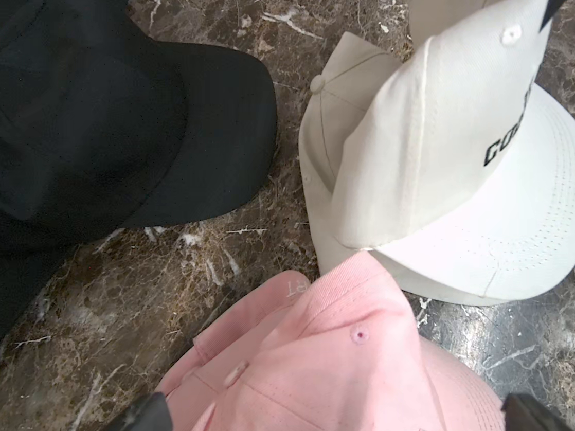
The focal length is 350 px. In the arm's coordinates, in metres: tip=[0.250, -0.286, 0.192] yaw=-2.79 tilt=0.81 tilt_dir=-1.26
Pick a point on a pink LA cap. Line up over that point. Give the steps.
Pink LA cap: at (333, 421)
Going straight down, the gripper lands at: (328, 385)
Error right in the image ≈ 0.002 m
Error up in the image ≈ -0.012 m
Image right, in the arm's axes = (cos(yaw), sin(yaw)) = (cos(-2.79), sin(-2.79)) = (-0.939, -0.344)
Image up, in the arm's axes = (-sin(yaw), cos(yaw)) = (0.344, -0.939)
Move = error right × image right + error up × image up = 0.002 × (-0.939, -0.344) + (-0.012) × (0.344, -0.939) = (-0.006, 0.011) m
New position = tip + move = (0.250, -0.286) + (-0.006, 0.011) = (0.244, -0.275) m
Length of the move = √((-0.006)² + 0.011²) = 0.013 m
Lined up already (within 0.02 m)? 0.013 < 0.02, so yes
